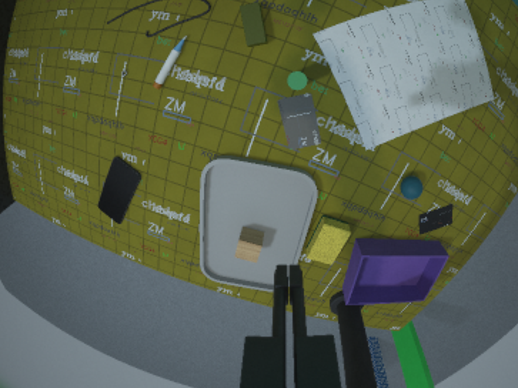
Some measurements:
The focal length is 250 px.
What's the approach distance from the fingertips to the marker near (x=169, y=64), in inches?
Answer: 11
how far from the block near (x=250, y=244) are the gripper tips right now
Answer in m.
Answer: 0.31
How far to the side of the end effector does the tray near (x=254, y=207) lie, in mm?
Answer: left 59
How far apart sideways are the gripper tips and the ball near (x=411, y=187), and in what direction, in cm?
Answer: right 21
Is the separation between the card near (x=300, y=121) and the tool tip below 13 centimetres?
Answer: no
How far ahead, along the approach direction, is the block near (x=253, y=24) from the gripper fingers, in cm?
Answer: 27
